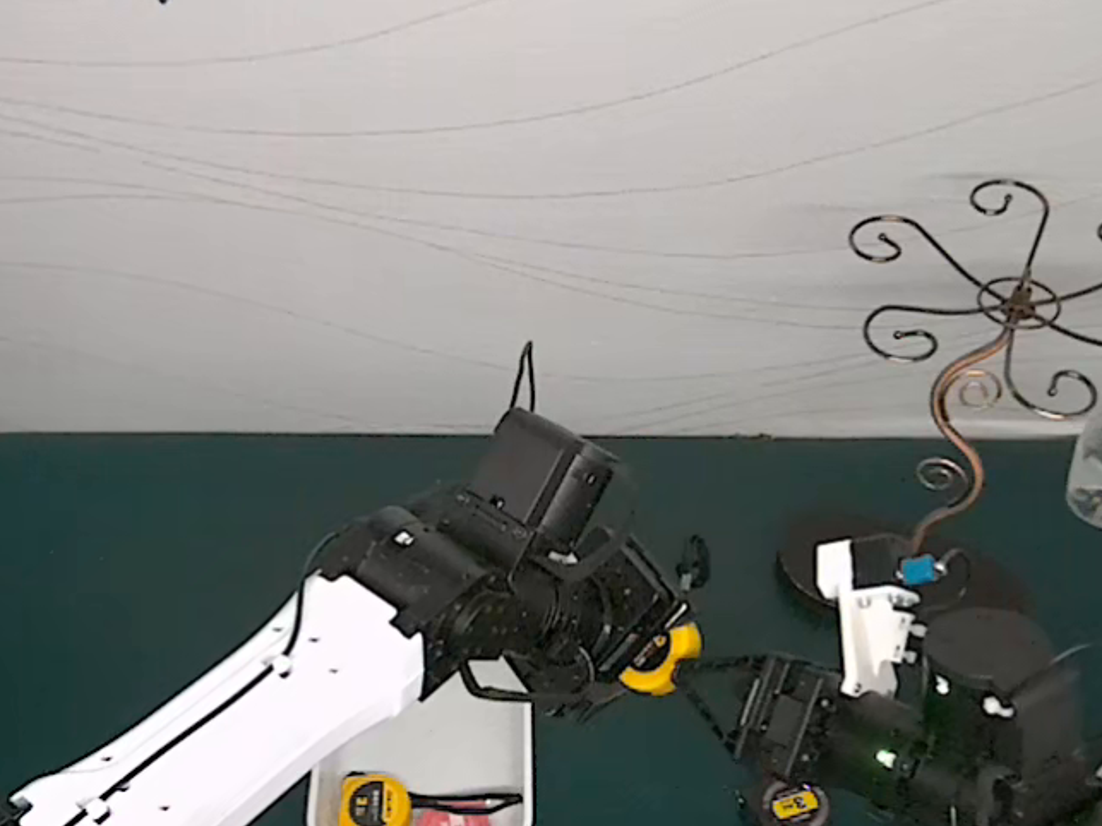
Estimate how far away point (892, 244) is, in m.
0.92
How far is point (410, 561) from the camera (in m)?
0.58
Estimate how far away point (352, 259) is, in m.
1.09
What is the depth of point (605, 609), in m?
0.71
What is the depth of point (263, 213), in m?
1.07
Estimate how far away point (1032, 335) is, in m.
0.88
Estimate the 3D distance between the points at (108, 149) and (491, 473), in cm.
56.9
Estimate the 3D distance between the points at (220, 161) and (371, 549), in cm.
58.2
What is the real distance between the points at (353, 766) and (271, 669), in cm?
47.9
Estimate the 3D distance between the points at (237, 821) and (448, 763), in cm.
48.0
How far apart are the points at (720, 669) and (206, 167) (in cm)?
62.4
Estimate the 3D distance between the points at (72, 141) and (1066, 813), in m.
0.87
